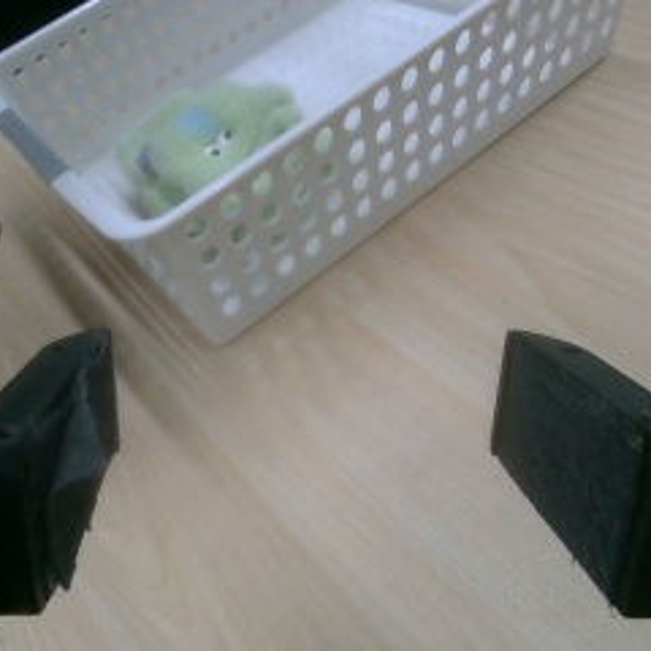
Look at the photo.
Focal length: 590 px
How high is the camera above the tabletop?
207 mm
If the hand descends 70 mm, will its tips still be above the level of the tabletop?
yes
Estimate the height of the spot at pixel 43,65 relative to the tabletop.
71 mm
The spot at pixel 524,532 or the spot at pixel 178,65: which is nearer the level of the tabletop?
the spot at pixel 524,532
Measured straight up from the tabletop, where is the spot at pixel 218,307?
30 mm
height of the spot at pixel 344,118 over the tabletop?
74 mm
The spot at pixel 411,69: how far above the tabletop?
71 mm
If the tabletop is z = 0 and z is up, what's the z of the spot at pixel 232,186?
81 mm
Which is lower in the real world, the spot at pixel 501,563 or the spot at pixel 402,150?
the spot at pixel 501,563
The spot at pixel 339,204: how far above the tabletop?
37 mm
